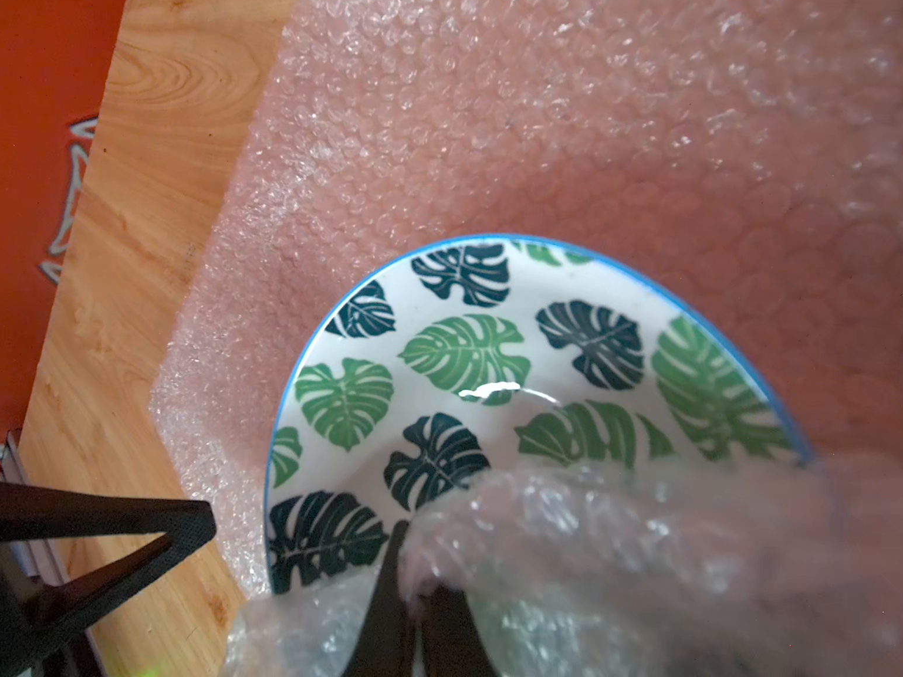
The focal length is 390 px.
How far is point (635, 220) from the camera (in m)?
0.118
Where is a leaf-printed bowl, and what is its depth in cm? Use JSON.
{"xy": [503, 348], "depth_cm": 12.5}
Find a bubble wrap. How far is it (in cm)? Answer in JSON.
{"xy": [741, 130], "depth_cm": 10.6}
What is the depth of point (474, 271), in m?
0.112
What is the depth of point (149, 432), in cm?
27.5
